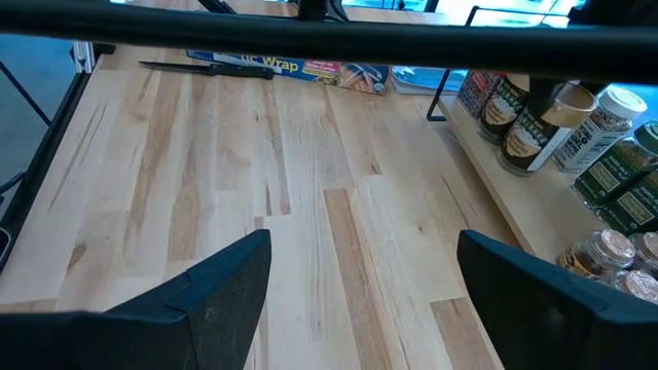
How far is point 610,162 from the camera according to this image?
0.38 m

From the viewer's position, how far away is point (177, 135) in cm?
45.0

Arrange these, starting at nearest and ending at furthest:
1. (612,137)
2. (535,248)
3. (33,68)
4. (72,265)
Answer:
(72,265), (535,248), (612,137), (33,68)

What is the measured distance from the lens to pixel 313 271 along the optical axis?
35.5 cm

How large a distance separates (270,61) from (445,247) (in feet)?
1.35

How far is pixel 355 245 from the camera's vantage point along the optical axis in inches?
15.10

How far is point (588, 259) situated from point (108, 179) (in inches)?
20.62

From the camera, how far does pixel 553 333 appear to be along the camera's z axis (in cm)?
6.6

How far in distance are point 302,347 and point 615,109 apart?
43.4cm

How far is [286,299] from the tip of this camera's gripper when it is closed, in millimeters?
249

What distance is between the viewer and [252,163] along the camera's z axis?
437 mm

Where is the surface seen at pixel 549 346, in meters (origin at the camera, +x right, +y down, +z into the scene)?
(0.044, 0.033, 0.067)

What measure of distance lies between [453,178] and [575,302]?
436 millimetres

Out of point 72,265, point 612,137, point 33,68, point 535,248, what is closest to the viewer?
point 72,265

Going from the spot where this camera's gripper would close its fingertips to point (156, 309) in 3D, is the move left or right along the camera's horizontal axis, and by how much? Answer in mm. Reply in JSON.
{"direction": "left", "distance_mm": 42}

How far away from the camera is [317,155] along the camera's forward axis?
465 mm

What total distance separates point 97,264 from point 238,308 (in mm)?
329

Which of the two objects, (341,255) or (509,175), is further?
(509,175)

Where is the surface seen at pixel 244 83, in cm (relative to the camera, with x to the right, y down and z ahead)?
(-15.0, -17.0, 54.3)

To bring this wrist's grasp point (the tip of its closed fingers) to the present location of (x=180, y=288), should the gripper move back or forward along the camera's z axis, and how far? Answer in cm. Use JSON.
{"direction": "back", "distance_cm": 4.3}

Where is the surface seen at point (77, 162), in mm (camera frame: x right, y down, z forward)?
(-312, -29, 397)

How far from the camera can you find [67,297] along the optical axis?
302 mm

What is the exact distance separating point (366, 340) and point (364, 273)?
0.226 ft

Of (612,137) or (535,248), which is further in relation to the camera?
(612,137)

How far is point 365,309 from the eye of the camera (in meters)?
0.34

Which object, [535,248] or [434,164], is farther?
[434,164]

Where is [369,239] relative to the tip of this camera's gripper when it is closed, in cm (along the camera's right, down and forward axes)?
(2.9, 4.3, 28.1)
